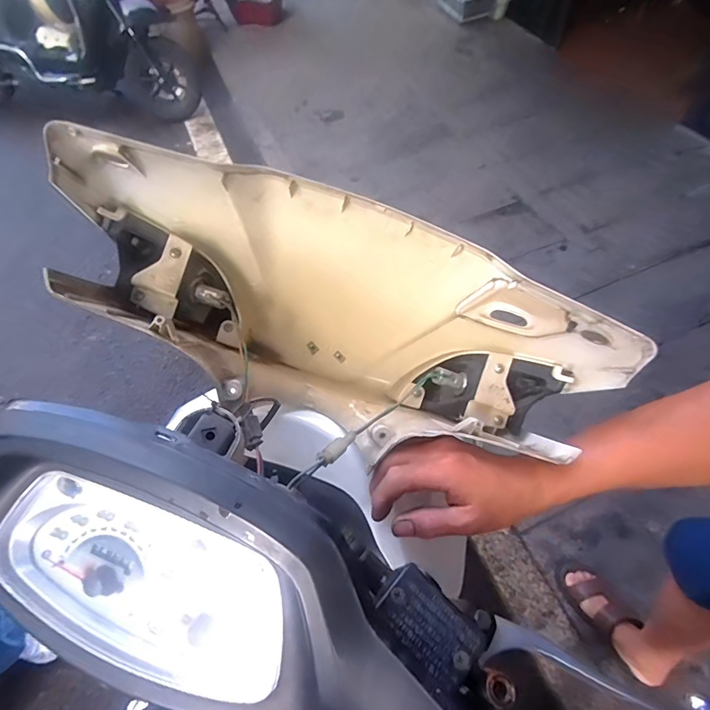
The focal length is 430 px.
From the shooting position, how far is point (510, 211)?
6.011 feet

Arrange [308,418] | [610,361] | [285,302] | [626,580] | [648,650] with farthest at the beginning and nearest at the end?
1. [626,580]
2. [648,650]
3. [285,302]
4. [308,418]
5. [610,361]

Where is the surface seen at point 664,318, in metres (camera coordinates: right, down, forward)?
(1.036, -0.123, 1.441)

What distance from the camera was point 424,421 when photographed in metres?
0.39

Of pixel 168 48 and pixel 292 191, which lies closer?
pixel 292 191

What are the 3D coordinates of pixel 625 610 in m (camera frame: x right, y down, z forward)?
(0.600, 0.568, 0.955)

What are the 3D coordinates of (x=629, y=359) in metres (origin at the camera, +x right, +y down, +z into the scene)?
(0.208, 0.003, 0.326)

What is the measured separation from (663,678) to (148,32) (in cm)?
306.8

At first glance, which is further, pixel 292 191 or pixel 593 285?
pixel 593 285

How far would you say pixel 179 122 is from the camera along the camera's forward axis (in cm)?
231.7

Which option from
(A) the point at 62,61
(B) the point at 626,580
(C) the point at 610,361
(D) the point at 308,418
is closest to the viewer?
(C) the point at 610,361

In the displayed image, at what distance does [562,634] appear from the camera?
38.90 inches

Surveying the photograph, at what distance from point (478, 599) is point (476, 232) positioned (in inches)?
52.88

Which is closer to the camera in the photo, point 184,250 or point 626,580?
point 184,250

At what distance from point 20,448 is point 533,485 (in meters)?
0.34

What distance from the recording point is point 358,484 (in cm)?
40.3

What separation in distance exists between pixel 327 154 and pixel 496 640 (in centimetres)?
212.2

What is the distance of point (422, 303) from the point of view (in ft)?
1.42

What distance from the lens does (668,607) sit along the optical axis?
72.2 cm

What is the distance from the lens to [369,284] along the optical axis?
441 mm

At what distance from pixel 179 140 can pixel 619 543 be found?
2.62 meters

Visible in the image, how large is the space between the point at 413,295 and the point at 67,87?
2.61 metres

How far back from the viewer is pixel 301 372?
0.47 meters
